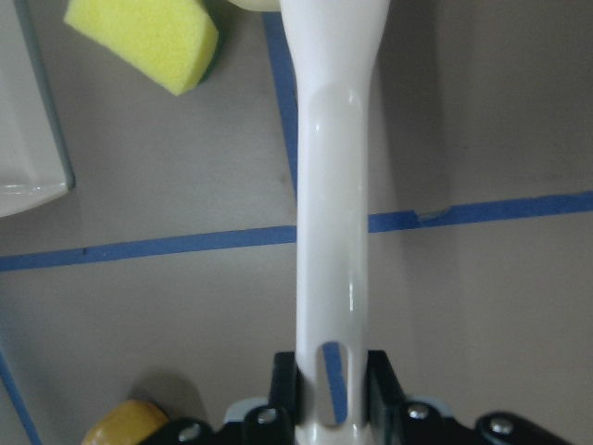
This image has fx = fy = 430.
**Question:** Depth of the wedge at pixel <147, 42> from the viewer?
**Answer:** 19.0 centimetres

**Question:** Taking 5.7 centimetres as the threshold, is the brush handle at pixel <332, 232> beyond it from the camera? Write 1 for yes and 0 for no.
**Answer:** 1

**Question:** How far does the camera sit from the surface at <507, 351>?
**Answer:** 23.1 centimetres

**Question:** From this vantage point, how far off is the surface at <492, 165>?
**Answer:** 20.1 centimetres

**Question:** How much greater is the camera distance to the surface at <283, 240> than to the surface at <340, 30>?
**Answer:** 9.6 centimetres

